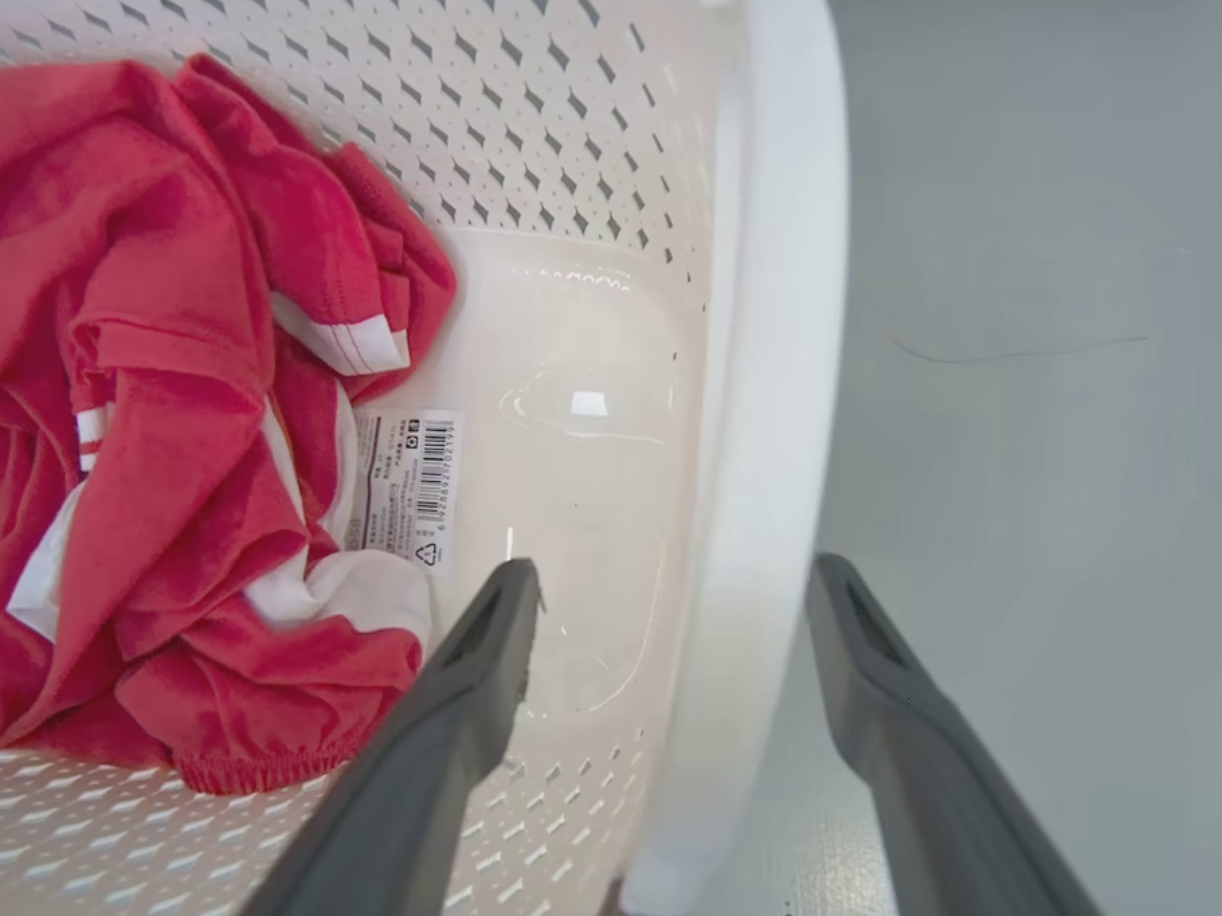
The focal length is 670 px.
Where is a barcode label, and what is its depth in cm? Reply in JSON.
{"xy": [411, 485], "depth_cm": 21.6}
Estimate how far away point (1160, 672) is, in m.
0.190
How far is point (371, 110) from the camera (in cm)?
17.7
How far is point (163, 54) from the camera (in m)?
0.167
